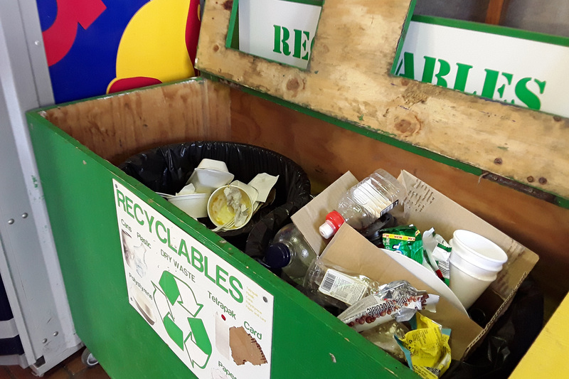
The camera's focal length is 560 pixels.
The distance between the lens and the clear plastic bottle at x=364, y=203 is 102.3 cm.
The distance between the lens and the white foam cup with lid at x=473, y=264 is 91.1 cm.
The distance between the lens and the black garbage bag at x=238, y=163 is 131.3 cm.
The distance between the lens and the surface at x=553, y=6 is 156.6 cm.
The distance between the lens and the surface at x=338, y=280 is 86.9 cm.
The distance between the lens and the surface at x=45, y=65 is 113.5 cm.
